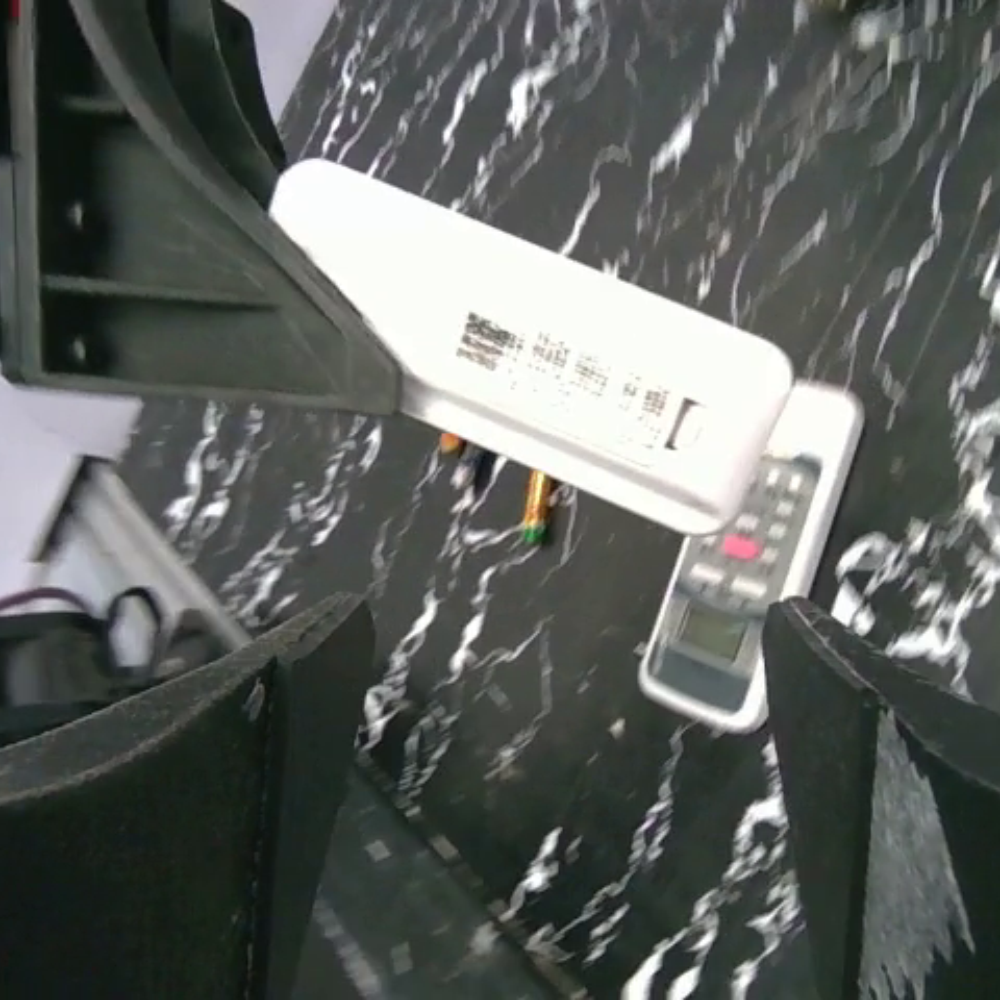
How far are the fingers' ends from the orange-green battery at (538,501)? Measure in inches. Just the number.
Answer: 10.9
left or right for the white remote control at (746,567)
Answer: right
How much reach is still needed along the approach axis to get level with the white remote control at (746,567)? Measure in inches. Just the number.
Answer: 4.8
